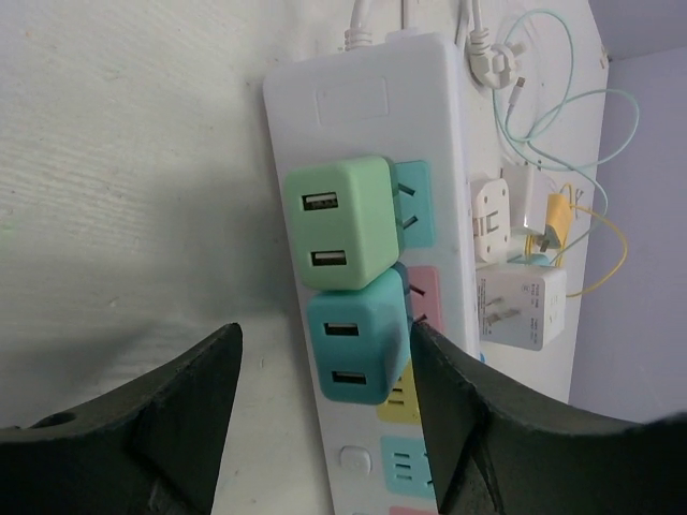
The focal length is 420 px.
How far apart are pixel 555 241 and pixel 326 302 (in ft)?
1.202

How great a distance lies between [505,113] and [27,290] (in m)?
0.376

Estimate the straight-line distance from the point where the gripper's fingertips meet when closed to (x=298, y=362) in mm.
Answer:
70

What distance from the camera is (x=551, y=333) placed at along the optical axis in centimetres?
33.0

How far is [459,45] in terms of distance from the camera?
0.310 meters

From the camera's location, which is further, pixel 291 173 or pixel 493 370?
pixel 291 173

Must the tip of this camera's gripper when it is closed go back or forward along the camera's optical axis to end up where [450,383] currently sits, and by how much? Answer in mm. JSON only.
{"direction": "back", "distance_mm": 53}

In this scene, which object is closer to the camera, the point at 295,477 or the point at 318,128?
the point at 318,128

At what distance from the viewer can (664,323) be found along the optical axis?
61.7cm

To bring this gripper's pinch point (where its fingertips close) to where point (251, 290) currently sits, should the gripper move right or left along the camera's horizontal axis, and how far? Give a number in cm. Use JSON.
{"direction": "left", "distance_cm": 3.6}

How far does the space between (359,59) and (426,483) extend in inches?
7.19

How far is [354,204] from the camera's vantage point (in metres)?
0.127

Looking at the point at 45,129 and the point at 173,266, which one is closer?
the point at 45,129

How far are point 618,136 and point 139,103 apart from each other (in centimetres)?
78.4

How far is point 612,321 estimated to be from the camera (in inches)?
25.90

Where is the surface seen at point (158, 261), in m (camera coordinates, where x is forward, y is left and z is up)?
(0.154, 0.071, 0.000)

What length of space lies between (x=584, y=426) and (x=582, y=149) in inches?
24.53

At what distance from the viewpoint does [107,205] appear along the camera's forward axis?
14.0 cm

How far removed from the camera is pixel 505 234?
0.355 metres

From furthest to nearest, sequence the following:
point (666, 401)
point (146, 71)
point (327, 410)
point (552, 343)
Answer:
point (666, 401)
point (552, 343)
point (327, 410)
point (146, 71)

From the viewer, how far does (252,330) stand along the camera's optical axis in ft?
0.617

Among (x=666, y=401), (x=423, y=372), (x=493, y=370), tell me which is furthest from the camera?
(x=666, y=401)

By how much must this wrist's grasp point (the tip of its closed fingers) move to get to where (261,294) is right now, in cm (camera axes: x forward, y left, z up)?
(4.2, 3.2, 0.9)

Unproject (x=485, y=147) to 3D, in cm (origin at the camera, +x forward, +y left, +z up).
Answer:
(35.3, -11.4, 9.6)

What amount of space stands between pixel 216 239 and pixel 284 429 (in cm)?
10.1

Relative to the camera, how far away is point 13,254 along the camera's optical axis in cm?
12.2

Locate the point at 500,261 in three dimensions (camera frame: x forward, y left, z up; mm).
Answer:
(364, -131, 0)
